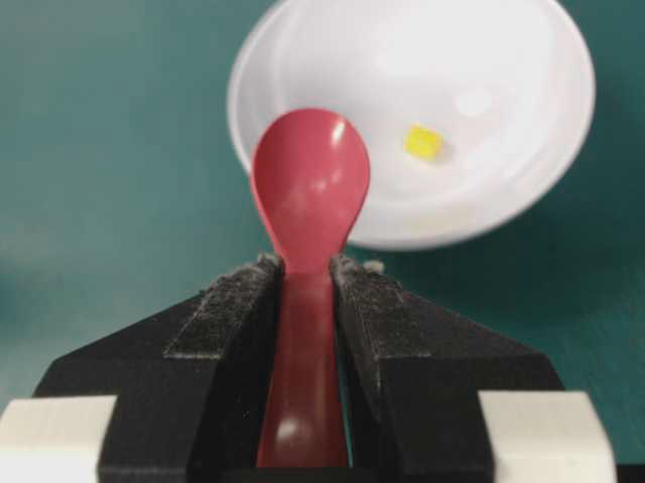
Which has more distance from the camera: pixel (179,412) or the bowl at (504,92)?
The bowl at (504,92)
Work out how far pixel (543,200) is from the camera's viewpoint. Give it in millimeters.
Approximately 324 mm
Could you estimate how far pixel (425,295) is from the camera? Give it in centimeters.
Approximately 31.3 cm
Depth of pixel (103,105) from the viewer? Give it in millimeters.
Approximately 393 mm
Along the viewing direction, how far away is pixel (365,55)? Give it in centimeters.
Approximately 34.3 cm
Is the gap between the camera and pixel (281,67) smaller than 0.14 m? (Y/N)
N
